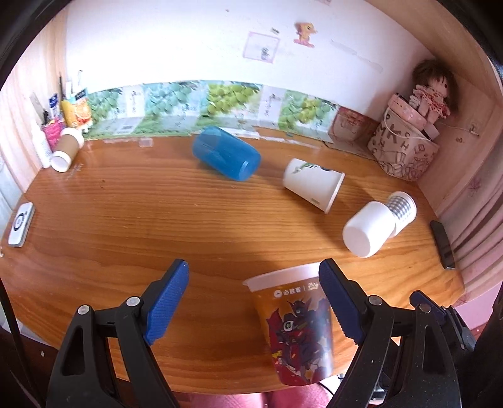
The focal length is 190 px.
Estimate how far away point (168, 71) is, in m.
0.342
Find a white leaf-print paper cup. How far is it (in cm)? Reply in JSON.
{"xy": [311, 185], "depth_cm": 27.0}
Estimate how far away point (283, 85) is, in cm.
40.2
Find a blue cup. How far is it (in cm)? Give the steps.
Pixel: (226, 157)
Edges: (216, 170), (236, 136)
Size in the image = sqrt((236 - 216)**2 + (170 - 136)**2) = 39 px
Physical size ~ 6.5 cm
Depth = focal length * physical size / size in the image = 190 * 6.5 / 39 = 31.7 cm
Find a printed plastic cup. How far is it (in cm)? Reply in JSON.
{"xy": [295, 323], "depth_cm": 13.1}
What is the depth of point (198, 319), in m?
0.182
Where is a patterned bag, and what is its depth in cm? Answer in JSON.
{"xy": [406, 154], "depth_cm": 39.5}
